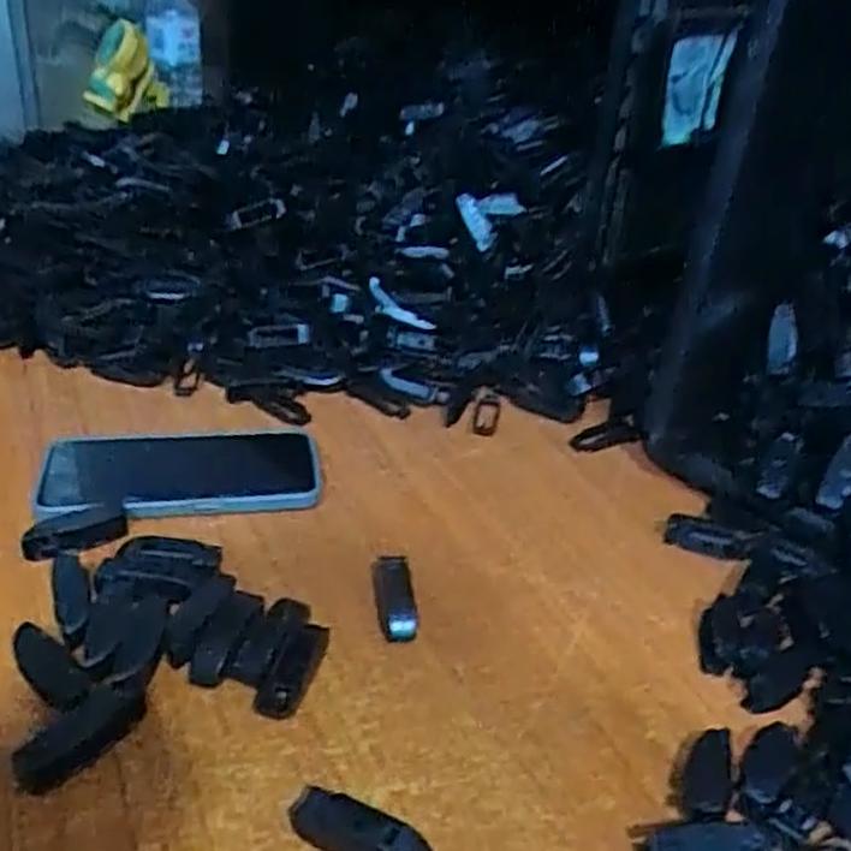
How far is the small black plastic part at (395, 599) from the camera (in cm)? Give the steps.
Edges: (387, 555), (402, 642)
True size across the line of sight ≈ 4.6 cm
Apparent size = √((402 - 387)² + (642 - 555)²) = 88 px
Focal length ≈ 880 px
Distance from the camera = focal length · true size / apparent size = 880 · 4.6 / 88 = 46.0 cm
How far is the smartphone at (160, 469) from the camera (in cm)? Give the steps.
Edges: (36, 484), (322, 475)
True size across the line of sight ≈ 17.3 cm
Apparent size = √((322 - 36)² + (484 - 475)²) = 286 px
Distance from the camera = focal length · true size / apparent size = 880 · 17.3 / 286 = 53.2 cm
